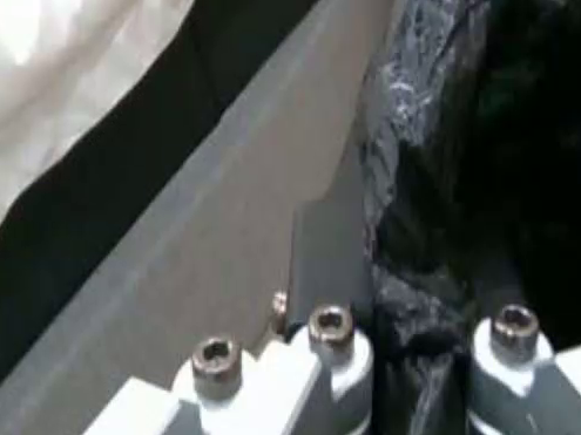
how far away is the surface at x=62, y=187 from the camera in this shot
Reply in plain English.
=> Measured from the camera, the surface at x=62, y=187 is 465mm away.
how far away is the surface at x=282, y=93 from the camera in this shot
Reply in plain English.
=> Measured from the camera, the surface at x=282, y=93 is 663mm away.
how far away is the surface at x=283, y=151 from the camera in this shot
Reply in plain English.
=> Measured from the camera, the surface at x=283, y=151 is 669mm away.
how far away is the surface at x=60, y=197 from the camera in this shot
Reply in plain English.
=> Measured from the camera, the surface at x=60, y=197 is 465mm away.
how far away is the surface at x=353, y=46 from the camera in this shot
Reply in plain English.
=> Measured from the camera, the surface at x=353, y=46 is 824mm away.
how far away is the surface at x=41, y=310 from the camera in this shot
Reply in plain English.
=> Measured from the camera, the surface at x=41, y=310 is 465mm away.
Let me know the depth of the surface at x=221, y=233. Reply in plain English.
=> From the lens, the surface at x=221, y=233 is about 585mm away.
